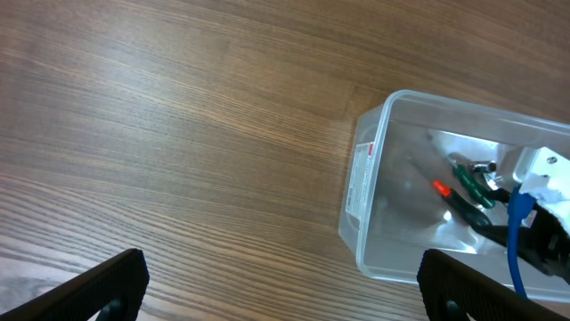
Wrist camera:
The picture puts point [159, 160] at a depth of 342mm.
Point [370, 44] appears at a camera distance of 370mm.
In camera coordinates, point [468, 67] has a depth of 388mm.
